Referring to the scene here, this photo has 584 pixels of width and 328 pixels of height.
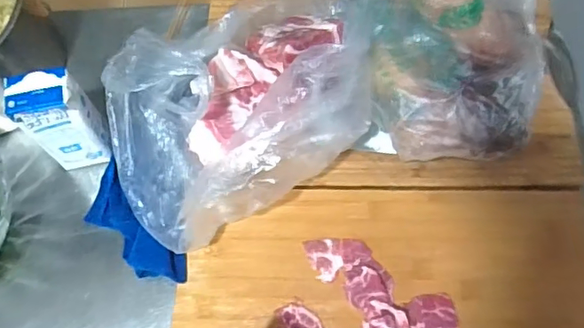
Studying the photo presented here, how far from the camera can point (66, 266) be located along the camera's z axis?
0.552 metres

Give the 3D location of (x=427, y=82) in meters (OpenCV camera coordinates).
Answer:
(0.126, -0.076, 0.495)

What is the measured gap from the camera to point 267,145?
45.5 centimetres

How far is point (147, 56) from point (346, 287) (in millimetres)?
282

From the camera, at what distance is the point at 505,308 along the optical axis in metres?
0.485

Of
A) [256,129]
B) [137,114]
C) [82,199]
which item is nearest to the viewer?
[256,129]

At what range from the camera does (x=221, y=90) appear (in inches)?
20.67

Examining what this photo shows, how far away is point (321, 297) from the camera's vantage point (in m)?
0.498

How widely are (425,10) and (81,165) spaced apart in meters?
0.402

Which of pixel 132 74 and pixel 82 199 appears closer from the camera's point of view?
pixel 132 74

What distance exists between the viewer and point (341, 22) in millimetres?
545

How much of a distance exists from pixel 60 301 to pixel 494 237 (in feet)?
1.419

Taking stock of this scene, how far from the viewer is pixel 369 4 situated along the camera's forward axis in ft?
1.842

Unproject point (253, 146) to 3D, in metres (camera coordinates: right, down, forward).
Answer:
(-0.033, -0.015, 0.454)

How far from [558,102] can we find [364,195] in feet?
0.798

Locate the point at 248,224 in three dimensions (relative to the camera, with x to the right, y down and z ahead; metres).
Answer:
(-0.043, 0.060, 0.533)

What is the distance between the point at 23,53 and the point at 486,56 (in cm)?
50.2

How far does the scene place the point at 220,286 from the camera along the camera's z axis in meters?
0.502

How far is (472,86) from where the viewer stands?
0.505m

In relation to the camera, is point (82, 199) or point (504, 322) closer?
point (504, 322)

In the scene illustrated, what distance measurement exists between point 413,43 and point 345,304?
0.843 ft

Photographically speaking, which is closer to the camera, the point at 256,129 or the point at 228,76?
the point at 256,129

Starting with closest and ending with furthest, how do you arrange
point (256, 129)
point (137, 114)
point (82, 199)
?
1. point (256, 129)
2. point (137, 114)
3. point (82, 199)
